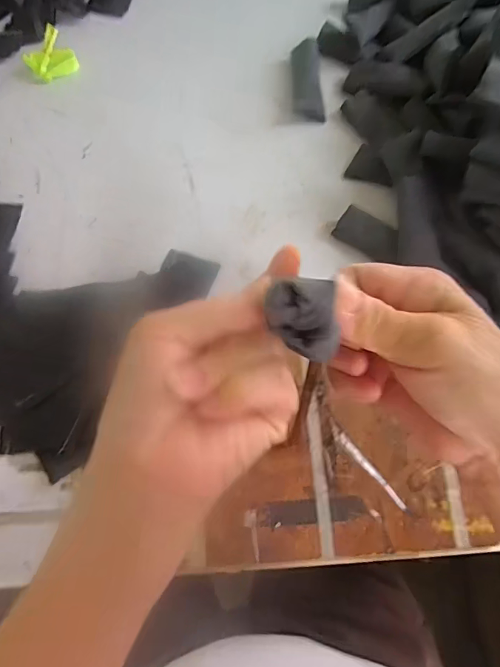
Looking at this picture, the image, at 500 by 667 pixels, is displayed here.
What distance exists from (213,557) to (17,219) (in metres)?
0.375

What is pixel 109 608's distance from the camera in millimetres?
175

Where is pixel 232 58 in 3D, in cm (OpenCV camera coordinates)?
(-2.2, -34.2, 55.7)

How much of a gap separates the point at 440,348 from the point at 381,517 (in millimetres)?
226

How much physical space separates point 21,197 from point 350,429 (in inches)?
15.93

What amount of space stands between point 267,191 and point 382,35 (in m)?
0.260

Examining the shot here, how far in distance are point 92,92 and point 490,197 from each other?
452 mm

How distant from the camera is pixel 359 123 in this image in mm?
507

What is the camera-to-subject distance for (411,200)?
0.422 m

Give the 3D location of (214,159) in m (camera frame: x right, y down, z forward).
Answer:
(-0.040, -0.194, 0.498)

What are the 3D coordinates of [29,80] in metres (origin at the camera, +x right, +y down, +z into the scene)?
(-0.264, -0.304, 0.538)

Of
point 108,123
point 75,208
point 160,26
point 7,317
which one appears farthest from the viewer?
point 160,26

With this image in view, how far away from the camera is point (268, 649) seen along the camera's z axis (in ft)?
1.096

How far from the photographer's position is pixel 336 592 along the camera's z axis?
0.406 meters

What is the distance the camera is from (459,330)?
0.588 ft

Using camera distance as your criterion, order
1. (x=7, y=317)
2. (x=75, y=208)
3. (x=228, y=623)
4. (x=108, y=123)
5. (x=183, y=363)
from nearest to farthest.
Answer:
(x=183, y=363) < (x=228, y=623) < (x=7, y=317) < (x=75, y=208) < (x=108, y=123)

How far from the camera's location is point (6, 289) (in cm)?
42.5

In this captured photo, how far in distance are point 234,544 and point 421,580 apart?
0.283 m

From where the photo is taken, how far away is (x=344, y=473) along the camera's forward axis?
0.362 m

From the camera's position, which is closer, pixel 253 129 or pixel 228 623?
pixel 228 623

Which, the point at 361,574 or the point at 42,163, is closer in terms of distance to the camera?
the point at 361,574

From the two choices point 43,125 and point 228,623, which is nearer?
point 228,623

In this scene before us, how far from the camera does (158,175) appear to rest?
0.491 metres
